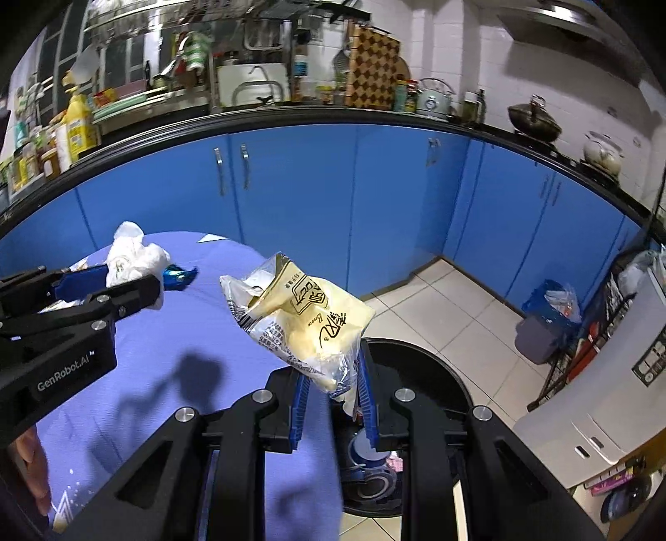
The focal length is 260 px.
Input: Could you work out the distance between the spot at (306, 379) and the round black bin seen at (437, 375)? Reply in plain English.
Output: In the real scene, the spot at (306, 379) and the round black bin seen at (437, 375) are separated by 26.3 cm, point to point.
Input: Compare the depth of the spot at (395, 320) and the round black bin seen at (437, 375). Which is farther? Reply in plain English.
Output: For the spot at (395, 320) versus the round black bin seen at (437, 375), the deeper object is the spot at (395, 320).
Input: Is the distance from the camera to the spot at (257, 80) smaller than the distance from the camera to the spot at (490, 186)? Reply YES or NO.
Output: YES.
